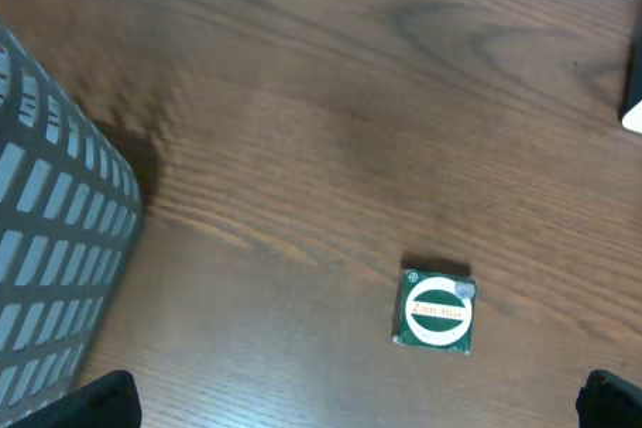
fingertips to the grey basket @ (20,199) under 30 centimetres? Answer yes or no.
yes

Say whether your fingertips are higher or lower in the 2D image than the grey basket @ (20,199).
lower

